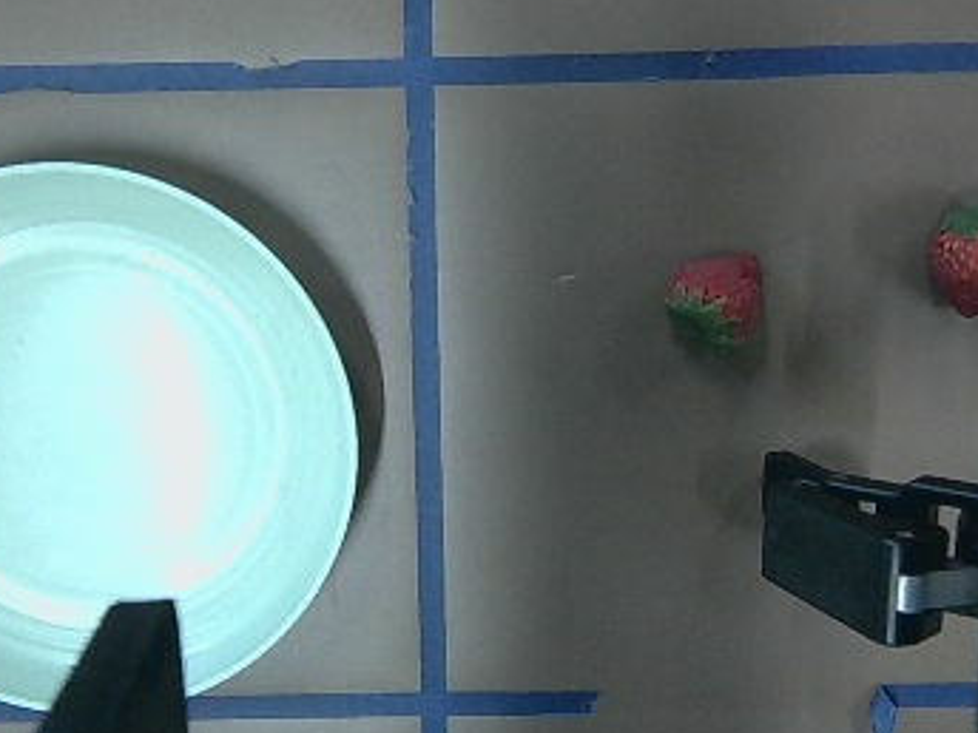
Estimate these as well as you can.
As seen from the camera, a string stretched from the gripper to the strawberry at pixel 976,248 would run in which direction, left or right?
Answer:
right
Would pulling the strawberry at pixel 976,248 to the right bring it closer to the centre of the photo?
Answer:
no
